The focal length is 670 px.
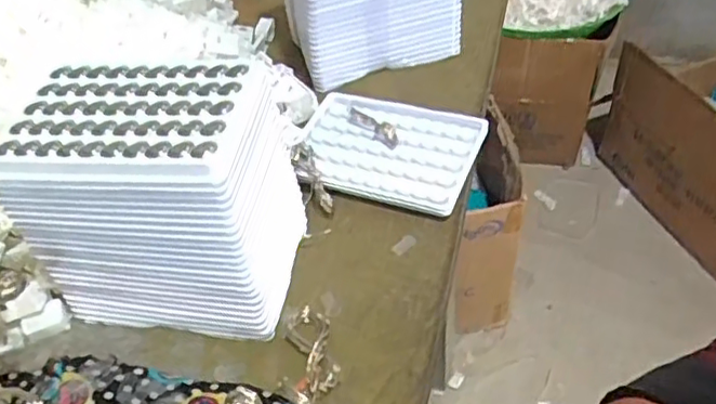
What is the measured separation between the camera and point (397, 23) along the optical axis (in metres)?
0.544

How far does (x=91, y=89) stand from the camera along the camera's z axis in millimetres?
366

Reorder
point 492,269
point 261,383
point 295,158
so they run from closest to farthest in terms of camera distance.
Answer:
1. point 261,383
2. point 295,158
3. point 492,269

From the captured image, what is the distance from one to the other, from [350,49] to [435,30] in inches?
2.86

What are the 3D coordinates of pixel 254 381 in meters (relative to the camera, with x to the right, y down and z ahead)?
(-0.057, 0.099, 0.371)

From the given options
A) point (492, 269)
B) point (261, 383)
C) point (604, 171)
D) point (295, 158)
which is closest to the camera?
point (261, 383)

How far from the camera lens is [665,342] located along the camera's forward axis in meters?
1.170

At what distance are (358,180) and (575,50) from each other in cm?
93.1

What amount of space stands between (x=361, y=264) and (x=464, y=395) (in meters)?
0.753

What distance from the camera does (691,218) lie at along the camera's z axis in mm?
1223

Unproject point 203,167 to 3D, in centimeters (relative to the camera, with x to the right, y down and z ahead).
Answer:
(-7.2, -1.6, 31.3)

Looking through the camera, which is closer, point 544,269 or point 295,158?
point 295,158

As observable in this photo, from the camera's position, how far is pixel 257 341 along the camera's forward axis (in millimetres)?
390

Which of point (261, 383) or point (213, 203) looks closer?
point (213, 203)

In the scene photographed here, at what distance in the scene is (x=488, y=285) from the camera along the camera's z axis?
1.114 meters

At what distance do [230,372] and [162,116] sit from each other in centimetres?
14.7

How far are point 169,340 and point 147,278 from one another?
0.158 feet

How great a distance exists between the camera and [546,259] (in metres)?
1.280

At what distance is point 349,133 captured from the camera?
0.501 metres

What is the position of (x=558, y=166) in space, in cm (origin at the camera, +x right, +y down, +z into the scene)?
(43.8, -7.8, 147.1)

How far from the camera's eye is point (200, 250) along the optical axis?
35.1 cm

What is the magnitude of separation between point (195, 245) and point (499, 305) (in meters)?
0.876

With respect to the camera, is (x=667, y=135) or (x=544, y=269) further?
(x=544, y=269)
